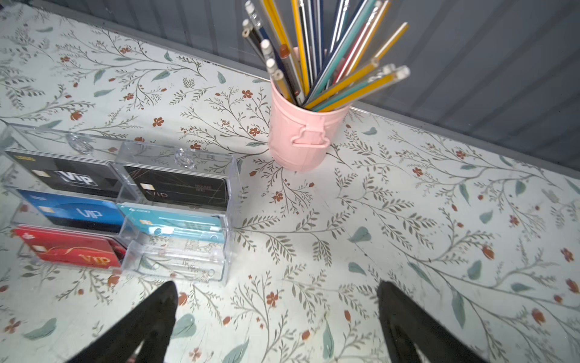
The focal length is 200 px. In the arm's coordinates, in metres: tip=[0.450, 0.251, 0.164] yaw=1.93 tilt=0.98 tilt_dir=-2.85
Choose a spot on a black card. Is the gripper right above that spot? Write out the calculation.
Black card: pixel (166, 187)
Where the gripper would land: (264, 296)
Offset right in the image ≈ -0.096 m
Offset up in the image ≈ 0.084 m
Image right, in the arm's axes = (cos(yaw), sin(yaw)) = (cos(1.93), sin(1.93)) = (-0.352, 0.936)
Image up, in the arm's axes = (-sin(yaw), cos(yaw)) = (-0.936, -0.352)
Move = offset right × image right + offset up × image up = -0.096 × (-0.352, 0.936) + 0.084 × (-0.936, -0.352) = (-0.045, -0.119) m
Target = tip + move = (0.450, 0.251) + (-0.045, -0.119) = (0.405, 0.132) m
Length of the move = √((-0.045)² + (-0.119)²) = 0.127 m
Lined up (within 0.02 m)? 0.127 ≥ 0.02, so no
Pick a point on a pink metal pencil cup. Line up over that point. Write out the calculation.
Pink metal pencil cup: pixel (303, 130)
Where the gripper would land: (264, 296)
Offset right in the image ≈ 0.032 m
Offset up in the image ≈ 0.141 m
Image right, in the arm's axes = (cos(yaw), sin(yaw)) = (cos(1.93), sin(1.93)) = (-0.352, 0.936)
Image up, in the arm's axes = (-sin(yaw), cos(yaw)) = (-0.936, -0.352)
Move = offset right × image right + offset up × image up = 0.032 × (-0.352, 0.936) + 0.141 × (-0.936, -0.352) = (-0.143, -0.020) m
Target = tip + move = (0.450, 0.251) + (-0.143, -0.020) = (0.307, 0.231) m
Length of the move = √((-0.143)² + (-0.020)²) = 0.144 m
Lined up before the move (within 0.02 m)? 0.144 ≥ 0.02, so no
